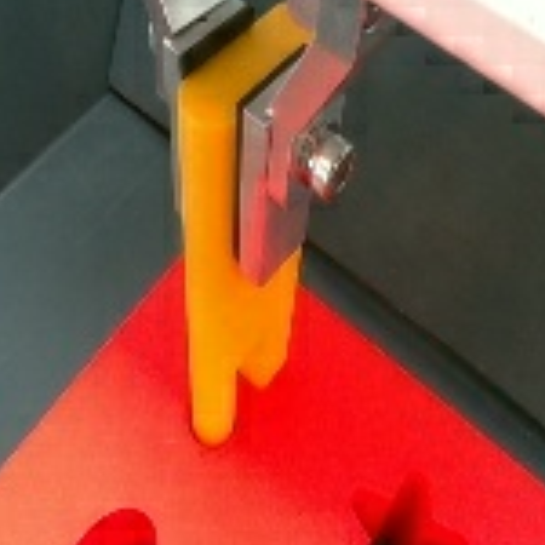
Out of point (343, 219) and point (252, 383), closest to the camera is point (252, 383).
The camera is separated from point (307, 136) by 0.120 meters.
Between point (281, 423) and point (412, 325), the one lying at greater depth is point (412, 325).
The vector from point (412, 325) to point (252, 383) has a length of 0.108 meters.
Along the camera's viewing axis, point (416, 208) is 0.275 meters out.
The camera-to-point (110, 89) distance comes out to 0.359 meters.
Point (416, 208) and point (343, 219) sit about 0.036 meters from each other.
